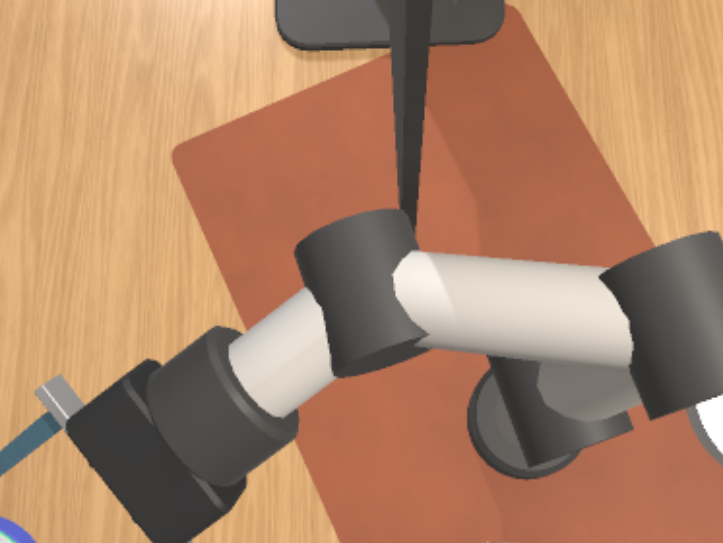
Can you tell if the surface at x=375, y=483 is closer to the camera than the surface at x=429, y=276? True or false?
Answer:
false
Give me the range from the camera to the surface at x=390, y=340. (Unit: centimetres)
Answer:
44.6 cm
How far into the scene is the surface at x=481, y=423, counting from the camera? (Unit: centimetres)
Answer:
63.0 cm
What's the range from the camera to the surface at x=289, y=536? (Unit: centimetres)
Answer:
65.2 cm
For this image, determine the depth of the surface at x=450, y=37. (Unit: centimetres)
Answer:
72.2 cm
